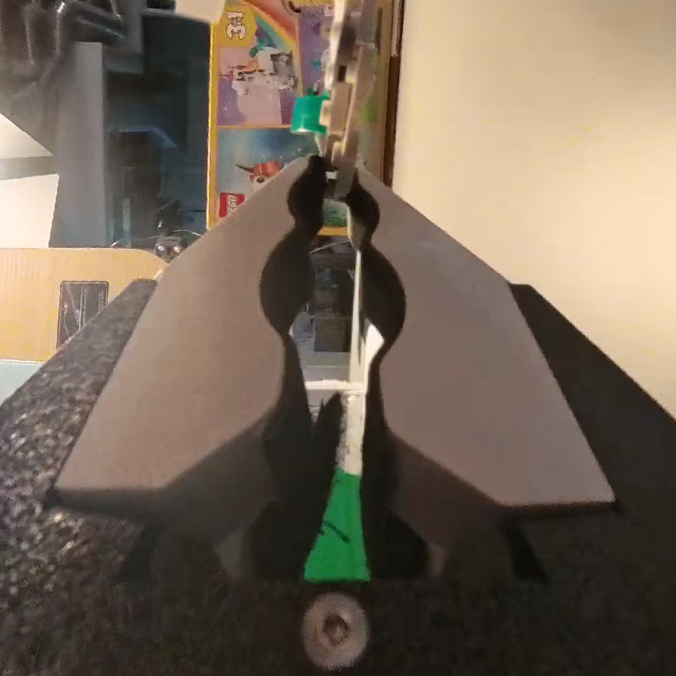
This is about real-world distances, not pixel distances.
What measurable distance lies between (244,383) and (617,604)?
4.8 cm

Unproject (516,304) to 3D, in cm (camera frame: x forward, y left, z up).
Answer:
(9.2, -2.8, 0.6)

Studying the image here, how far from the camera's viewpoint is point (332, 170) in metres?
0.119

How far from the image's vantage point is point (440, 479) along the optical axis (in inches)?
2.80

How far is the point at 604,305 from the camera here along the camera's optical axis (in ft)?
0.476

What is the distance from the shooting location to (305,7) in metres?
0.408

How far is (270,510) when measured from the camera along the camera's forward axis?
0.219m

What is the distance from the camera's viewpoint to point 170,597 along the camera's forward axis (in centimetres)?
5.7

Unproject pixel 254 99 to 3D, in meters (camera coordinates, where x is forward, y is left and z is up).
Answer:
(0.426, 0.067, 0.191)

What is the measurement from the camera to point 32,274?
427 millimetres

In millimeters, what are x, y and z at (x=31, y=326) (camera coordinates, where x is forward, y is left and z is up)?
(429, 229, 13)

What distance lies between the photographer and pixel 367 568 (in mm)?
252

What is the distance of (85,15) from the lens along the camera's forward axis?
4.415 metres

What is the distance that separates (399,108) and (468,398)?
361mm
